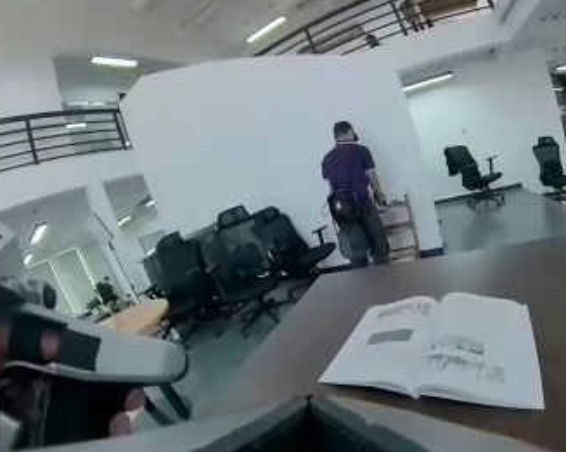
What's the distance from my viewpoint to the open book at <443, 347>?
0.34 m
The person at <357, 187> — depth?
2.07 m
Not the pixel distance, the real one: how far is the spot at pixel <241, 227> from the spot at pixel <177, 127>?
1.88 m
